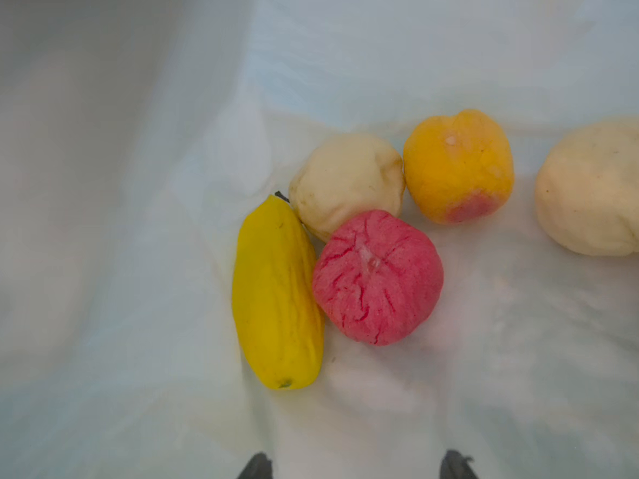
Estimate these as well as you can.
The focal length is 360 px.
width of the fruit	6.0 cm.
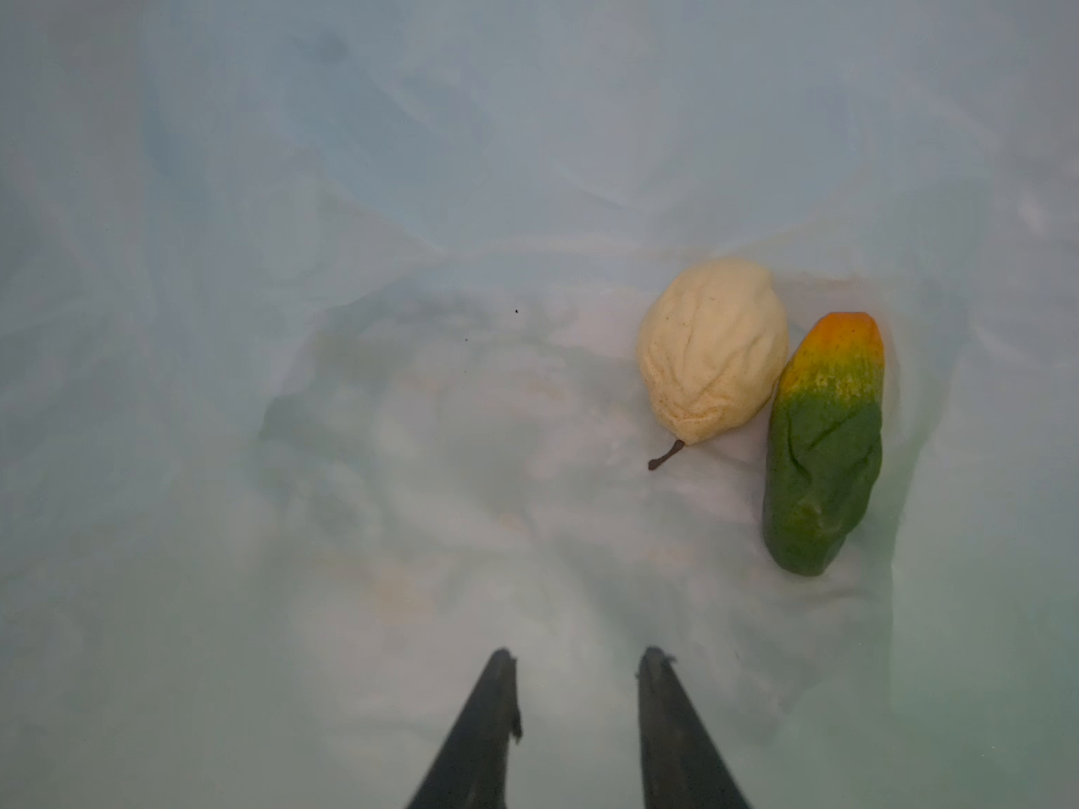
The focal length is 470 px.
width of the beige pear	6.8 cm.
